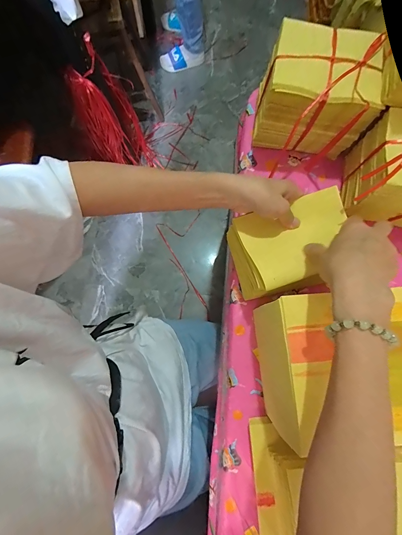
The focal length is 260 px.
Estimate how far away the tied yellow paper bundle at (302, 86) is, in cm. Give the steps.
Edge pixels: (330, 27), (310, 154)
Actual size ~ 21.2 cm
Size in the image = sqrt((330 - 310)**2 + (154 - 27)**2) = 129 px
Depth = focal length * actual size / size in the image = 260 * 21.2 / 129 = 42.7 cm
